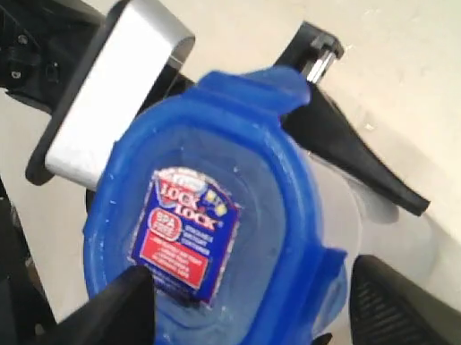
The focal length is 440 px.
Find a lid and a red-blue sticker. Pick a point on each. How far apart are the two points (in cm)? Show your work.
Lid: at (208, 200), depth ~ 13.0 cm
Red-blue sticker: at (190, 216), depth ~ 13.4 cm
Offset across the image ~ 0.8 cm
Depth offset = 13.4 - 13.0 = 0.4 cm
Total distance = sqrt(offset across the image**2 + depth offset**2) = sqrt(0.8**2 + 0.4**2) = 0.9 cm
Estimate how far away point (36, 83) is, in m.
0.214
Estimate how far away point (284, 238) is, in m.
0.115
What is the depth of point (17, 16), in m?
0.193
